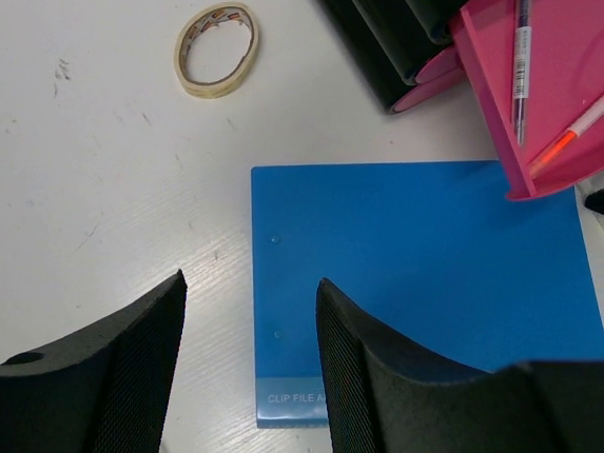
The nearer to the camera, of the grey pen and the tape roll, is the grey pen.
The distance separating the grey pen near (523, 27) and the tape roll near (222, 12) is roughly 27.6 centimeters.
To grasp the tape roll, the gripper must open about 8.2 centimeters.
